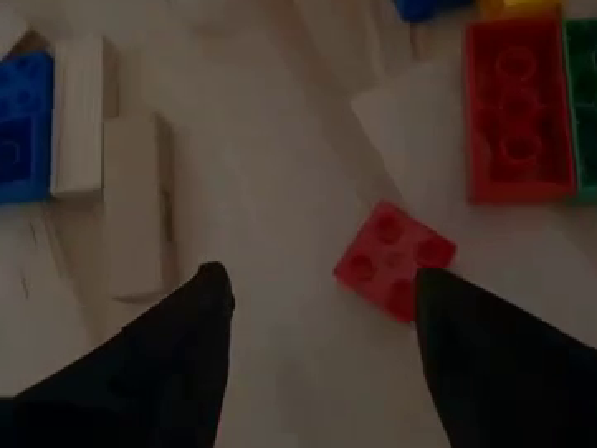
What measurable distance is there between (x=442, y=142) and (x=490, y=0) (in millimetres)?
56

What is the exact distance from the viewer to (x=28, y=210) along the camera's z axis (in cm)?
23.7

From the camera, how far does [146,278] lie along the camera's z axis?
206 millimetres

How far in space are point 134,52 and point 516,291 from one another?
0.195 metres

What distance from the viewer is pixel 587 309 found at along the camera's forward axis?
0.191 m

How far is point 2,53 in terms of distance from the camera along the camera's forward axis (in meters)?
0.240

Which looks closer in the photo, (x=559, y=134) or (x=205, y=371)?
(x=205, y=371)

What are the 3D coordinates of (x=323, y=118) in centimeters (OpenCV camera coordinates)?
(1.0, -4.4, 22.3)

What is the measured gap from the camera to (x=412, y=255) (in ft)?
0.605

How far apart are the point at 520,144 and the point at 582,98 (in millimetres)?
28

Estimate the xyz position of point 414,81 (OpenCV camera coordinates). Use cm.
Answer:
(4.7, -5.9, 22.0)

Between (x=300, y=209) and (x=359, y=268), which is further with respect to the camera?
(x=300, y=209)

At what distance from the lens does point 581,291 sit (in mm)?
193

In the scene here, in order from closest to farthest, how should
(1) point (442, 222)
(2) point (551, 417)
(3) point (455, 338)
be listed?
(2) point (551, 417), (3) point (455, 338), (1) point (442, 222)

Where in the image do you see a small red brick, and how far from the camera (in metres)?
[392,257], 0.186 metres

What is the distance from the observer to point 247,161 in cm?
22.5

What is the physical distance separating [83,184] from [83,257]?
32 millimetres

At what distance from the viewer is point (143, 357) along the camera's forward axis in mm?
67
